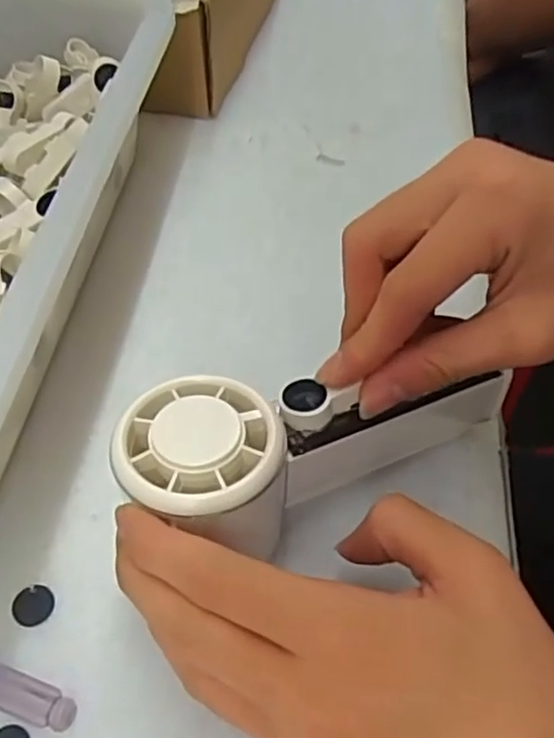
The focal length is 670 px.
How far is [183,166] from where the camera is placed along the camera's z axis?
40.6 centimetres

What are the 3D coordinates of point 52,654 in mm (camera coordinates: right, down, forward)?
(-81, 102, 234)

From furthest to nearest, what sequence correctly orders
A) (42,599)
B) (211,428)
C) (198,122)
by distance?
1. (198,122)
2. (42,599)
3. (211,428)

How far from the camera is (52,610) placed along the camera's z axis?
24.4 cm

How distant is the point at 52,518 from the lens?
0.269 meters

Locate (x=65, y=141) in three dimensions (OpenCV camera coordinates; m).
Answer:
(-0.105, -0.112, 0.327)

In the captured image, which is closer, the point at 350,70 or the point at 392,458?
the point at 392,458

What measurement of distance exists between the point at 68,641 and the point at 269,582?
0.096 m

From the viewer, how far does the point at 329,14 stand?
0.501 metres

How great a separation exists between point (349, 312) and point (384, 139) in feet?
0.719

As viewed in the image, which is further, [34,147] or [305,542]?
[34,147]

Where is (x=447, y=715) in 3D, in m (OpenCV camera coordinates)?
(0.043, 0.089, 0.173)

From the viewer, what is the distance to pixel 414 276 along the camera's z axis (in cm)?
21.2

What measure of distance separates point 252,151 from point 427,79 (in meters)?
0.136

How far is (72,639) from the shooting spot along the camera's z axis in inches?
9.33

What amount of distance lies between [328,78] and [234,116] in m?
0.071

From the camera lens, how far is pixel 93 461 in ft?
0.934

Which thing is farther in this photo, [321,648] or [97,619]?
[97,619]

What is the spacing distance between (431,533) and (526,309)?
7.5cm

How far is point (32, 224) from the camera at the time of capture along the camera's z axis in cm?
29.9

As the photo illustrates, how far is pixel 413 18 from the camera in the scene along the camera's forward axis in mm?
500

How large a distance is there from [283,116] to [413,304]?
0.256m

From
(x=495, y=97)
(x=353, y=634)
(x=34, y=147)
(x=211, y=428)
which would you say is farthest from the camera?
(x=495, y=97)
